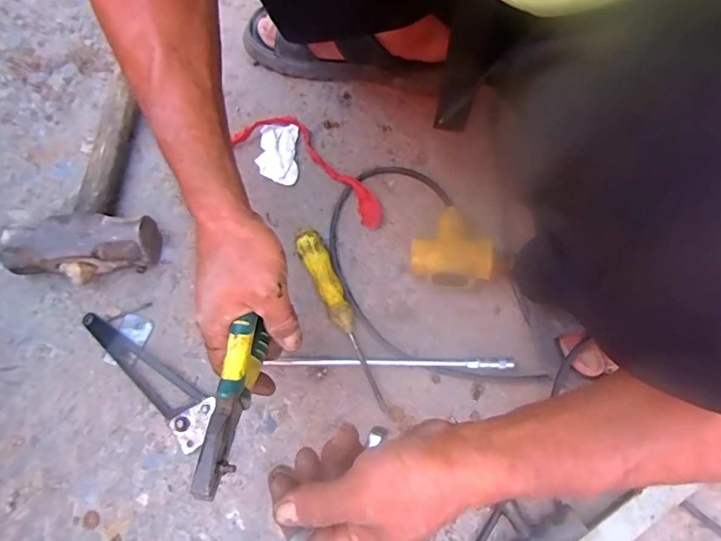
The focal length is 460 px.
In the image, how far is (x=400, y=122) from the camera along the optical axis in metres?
0.570

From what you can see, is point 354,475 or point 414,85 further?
point 414,85

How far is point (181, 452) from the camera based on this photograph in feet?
1.480

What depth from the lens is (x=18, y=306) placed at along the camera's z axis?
49.3cm

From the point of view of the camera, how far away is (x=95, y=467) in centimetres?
44.2

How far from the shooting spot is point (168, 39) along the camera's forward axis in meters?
0.312

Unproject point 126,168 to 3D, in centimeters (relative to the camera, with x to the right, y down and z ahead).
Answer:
(-27.3, -11.9, 53.7)

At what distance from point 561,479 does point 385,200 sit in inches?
13.81

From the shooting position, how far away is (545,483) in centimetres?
26.9

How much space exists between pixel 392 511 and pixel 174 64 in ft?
1.050

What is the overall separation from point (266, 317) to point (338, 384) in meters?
0.162

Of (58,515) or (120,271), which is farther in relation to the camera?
(120,271)

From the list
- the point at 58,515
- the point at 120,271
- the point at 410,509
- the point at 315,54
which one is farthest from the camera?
the point at 315,54

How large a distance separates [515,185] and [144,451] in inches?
19.15

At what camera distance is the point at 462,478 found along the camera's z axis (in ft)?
0.883

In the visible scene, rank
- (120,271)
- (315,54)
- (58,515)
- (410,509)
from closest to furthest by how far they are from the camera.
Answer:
1. (410,509)
2. (58,515)
3. (120,271)
4. (315,54)

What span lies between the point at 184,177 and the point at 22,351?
12.16 inches

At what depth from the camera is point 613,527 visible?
414 millimetres

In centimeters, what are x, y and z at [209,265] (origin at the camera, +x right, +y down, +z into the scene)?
(-10.9, -0.4, 33.1)

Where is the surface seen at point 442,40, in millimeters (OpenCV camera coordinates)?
(95, -264, 528)

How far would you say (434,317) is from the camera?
50.0 centimetres

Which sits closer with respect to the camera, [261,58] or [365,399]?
[365,399]
